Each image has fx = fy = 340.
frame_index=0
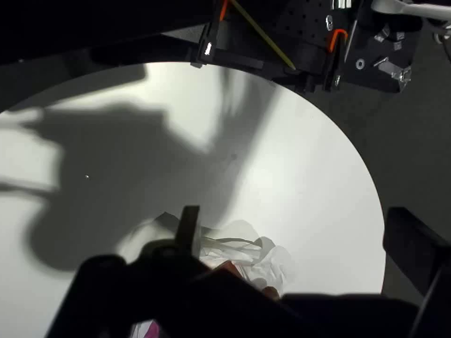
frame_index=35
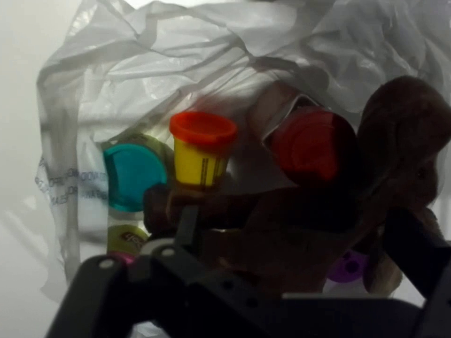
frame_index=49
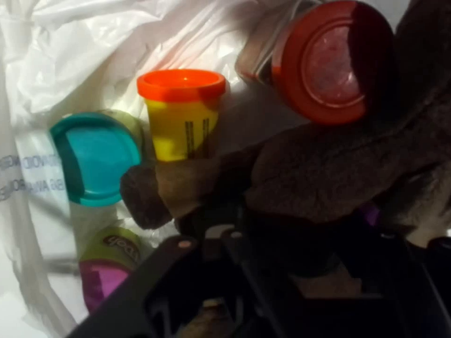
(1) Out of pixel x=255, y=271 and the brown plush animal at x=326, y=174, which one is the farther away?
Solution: the brown plush animal at x=326, y=174
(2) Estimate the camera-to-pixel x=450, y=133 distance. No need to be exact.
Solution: 0.11 m
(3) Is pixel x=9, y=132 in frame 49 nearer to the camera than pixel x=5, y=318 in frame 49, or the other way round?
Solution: pixel x=9, y=132 in frame 49
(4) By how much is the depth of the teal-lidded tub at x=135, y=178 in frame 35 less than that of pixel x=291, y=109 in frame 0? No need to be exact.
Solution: 0.41 m
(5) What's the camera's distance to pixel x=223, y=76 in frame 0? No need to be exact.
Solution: 0.60 m
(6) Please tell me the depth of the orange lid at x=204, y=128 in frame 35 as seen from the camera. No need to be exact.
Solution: 0.26 m
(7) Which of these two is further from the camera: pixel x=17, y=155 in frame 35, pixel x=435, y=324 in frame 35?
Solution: pixel x=17, y=155 in frame 35
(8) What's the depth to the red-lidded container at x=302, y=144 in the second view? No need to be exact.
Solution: 0.18 m
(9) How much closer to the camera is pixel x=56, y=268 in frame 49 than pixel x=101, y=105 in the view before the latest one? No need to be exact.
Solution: 0.04 m
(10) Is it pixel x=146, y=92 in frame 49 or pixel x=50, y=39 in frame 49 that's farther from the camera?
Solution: pixel x=146, y=92 in frame 49
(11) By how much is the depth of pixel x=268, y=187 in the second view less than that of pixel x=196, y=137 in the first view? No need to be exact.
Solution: 0.32 m
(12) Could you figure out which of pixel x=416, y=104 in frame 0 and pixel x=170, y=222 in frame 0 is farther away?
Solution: pixel x=416, y=104 in frame 0
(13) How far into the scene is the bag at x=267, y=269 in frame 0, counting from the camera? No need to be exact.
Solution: 0.66 m
